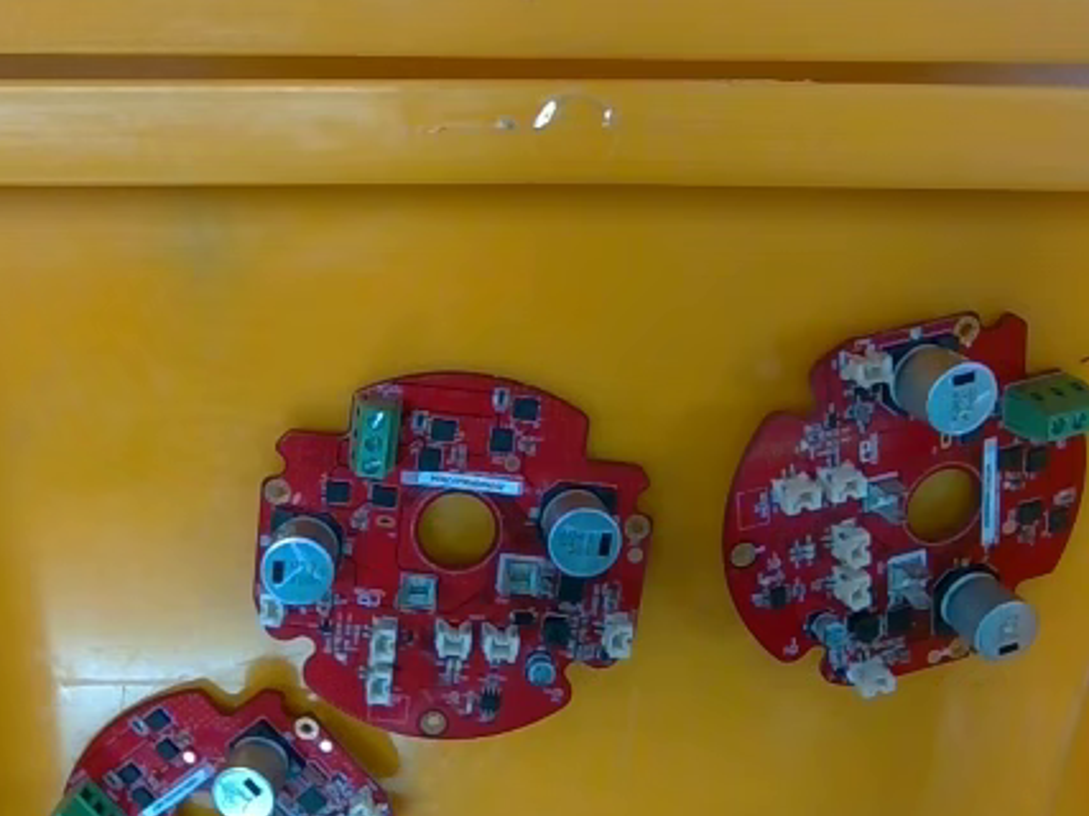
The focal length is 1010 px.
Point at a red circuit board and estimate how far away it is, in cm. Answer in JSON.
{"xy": [784, 580], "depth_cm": 23.4}
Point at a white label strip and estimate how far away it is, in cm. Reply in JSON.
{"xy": [409, 478], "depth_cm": 23.2}
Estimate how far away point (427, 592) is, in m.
0.24
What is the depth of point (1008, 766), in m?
0.27
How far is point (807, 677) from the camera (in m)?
0.26
